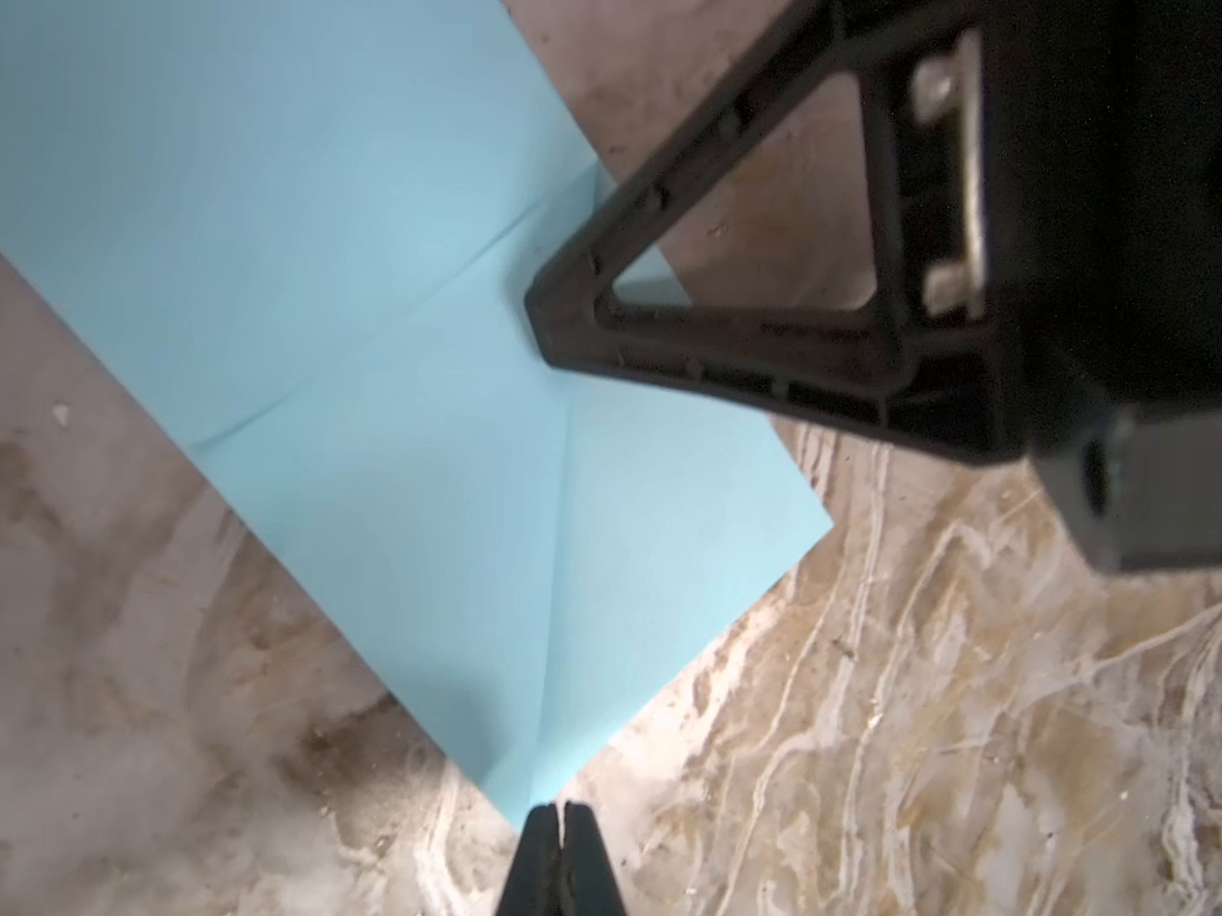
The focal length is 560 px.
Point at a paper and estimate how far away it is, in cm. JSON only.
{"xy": [280, 191], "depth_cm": 10.6}
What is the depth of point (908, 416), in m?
0.081
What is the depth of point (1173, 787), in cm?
16.8
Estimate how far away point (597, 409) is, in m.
0.121
